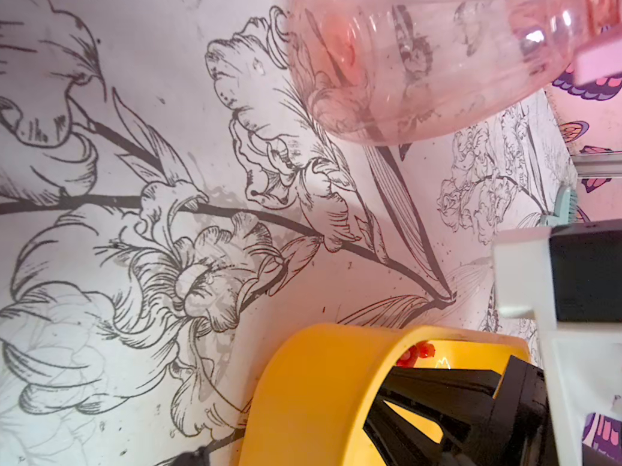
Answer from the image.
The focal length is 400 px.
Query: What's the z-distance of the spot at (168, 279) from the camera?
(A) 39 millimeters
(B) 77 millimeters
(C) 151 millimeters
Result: (C) 151 millimeters
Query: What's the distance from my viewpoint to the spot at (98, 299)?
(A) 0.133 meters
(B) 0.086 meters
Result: (A) 0.133 meters
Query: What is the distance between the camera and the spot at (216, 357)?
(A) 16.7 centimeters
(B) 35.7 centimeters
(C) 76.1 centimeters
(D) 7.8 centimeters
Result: (A) 16.7 centimeters
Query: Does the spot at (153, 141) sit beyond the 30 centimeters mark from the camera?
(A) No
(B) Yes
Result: (A) No
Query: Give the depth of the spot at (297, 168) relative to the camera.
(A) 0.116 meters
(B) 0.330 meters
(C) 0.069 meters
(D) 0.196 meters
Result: (D) 0.196 meters
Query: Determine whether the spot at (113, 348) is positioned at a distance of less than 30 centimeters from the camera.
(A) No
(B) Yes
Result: (B) Yes
